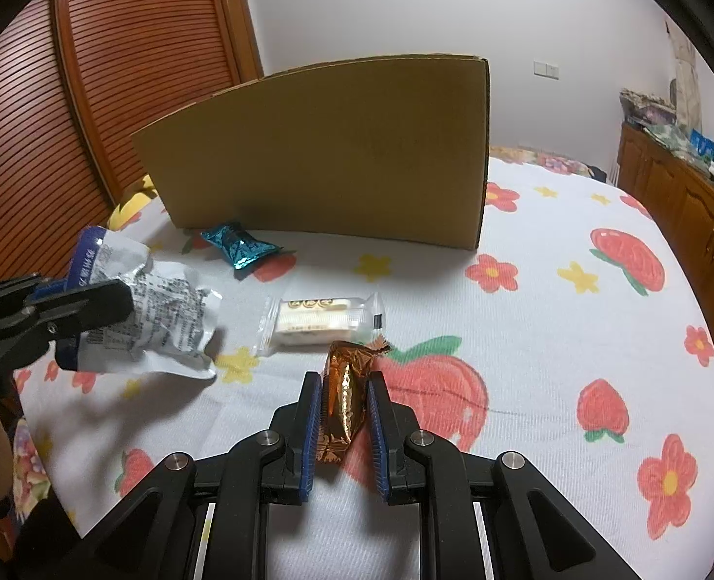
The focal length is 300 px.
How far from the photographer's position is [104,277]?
0.099 meters

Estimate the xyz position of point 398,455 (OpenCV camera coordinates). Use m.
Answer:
(0.011, 0.044, 0.070)

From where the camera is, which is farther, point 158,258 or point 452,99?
point 158,258

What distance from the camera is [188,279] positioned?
5.42 inches

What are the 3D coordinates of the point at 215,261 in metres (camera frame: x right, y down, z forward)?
(-0.112, -0.024, 0.221)

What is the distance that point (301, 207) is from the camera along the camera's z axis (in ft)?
0.690

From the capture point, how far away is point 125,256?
0.109 m

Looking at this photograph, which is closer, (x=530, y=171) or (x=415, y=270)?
(x=415, y=270)

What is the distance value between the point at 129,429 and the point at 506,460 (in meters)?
0.185

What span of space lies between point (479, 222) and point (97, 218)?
95.1 centimetres

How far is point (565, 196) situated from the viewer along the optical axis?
0.229 m

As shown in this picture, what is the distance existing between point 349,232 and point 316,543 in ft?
0.623

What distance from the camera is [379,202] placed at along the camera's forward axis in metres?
0.187

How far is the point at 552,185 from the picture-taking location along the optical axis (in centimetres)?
24.6

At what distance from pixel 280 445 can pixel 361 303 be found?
97mm

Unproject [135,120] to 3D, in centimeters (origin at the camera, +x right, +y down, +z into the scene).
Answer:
(-66.5, -53.2, 62.0)

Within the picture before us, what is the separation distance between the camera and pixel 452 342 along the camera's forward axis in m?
0.142

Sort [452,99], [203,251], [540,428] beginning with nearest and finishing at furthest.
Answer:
[540,428], [452,99], [203,251]

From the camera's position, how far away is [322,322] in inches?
5.83

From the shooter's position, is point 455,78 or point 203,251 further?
point 203,251

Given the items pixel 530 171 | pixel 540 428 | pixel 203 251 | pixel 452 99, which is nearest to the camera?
pixel 540 428

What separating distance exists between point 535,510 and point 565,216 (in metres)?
0.239
